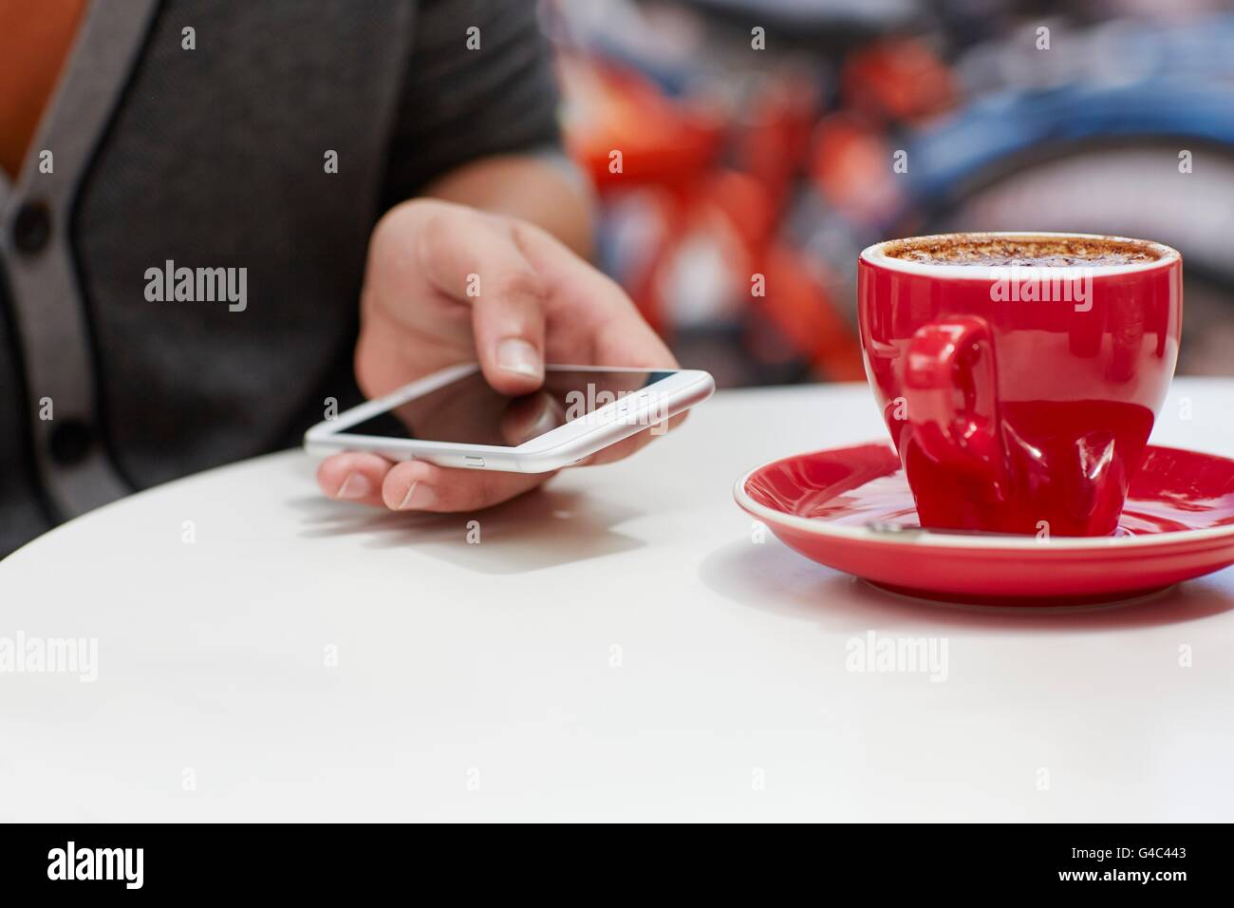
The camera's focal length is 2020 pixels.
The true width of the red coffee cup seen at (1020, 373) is 7.5 centimetres.
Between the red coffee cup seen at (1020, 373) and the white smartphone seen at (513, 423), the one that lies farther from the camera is the white smartphone.
